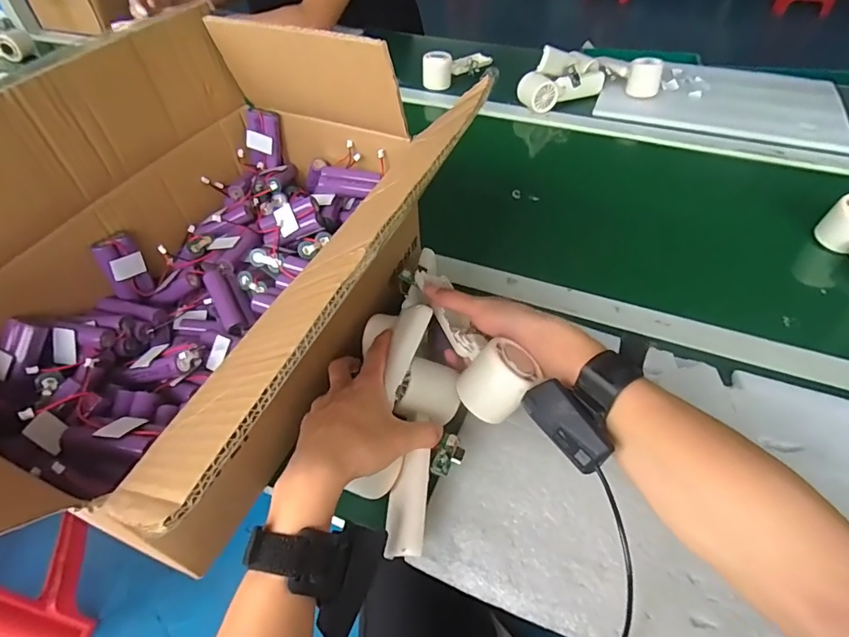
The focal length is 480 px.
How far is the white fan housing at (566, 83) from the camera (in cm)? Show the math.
Endpoints: (518, 82), (604, 82)
Physical size ≈ 15.9 cm
Apparent size = 604 - 518 = 86 px
Distance = focal length * physical size / apparent size = 480 * 15.9 / 86 = 88.7 cm
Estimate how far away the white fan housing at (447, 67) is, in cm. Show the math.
Endpoints: (422, 62), (492, 62)
Physical size ≈ 14.4 cm
Apparent size = 492 - 422 = 70 px
Distance = focal length * physical size / apparent size = 480 * 14.4 / 70 = 98.7 cm
